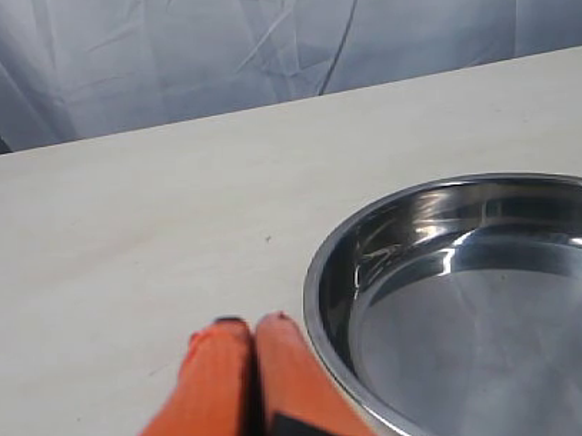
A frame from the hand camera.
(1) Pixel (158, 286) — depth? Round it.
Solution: 47 centimetres, roughly.
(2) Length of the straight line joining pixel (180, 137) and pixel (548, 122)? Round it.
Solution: Around 34 centimetres.
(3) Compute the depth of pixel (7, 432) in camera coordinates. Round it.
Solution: Its depth is about 38 centimetres.
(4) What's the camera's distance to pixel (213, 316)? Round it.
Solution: Looks like 44 centimetres.
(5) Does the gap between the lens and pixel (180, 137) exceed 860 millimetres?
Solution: no
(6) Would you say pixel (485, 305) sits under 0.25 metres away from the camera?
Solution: no
